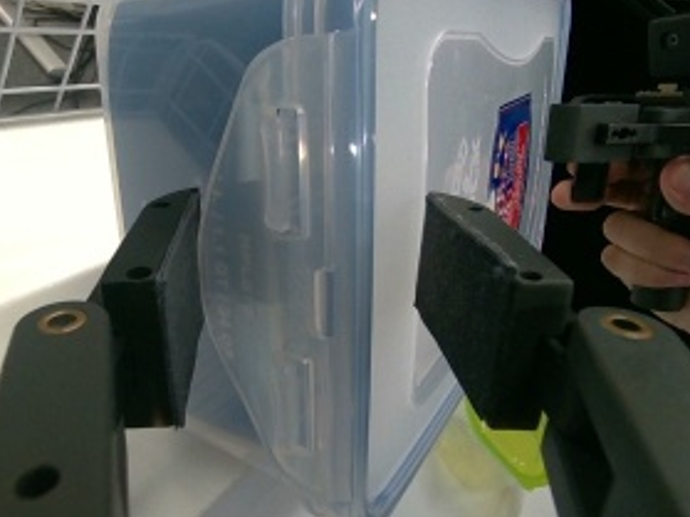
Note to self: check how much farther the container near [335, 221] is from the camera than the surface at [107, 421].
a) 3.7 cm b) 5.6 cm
b)
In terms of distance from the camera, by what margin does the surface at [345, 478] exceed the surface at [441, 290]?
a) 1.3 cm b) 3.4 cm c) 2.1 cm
b)
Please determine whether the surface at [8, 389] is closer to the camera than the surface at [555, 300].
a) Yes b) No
a)
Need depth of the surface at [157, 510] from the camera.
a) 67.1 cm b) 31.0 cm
b)
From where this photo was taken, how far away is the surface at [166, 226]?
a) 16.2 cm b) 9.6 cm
b)
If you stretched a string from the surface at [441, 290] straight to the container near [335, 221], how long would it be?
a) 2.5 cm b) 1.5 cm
a)
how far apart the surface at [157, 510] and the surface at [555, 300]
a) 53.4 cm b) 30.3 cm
b)
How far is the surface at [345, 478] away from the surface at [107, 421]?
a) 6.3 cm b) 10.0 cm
b)
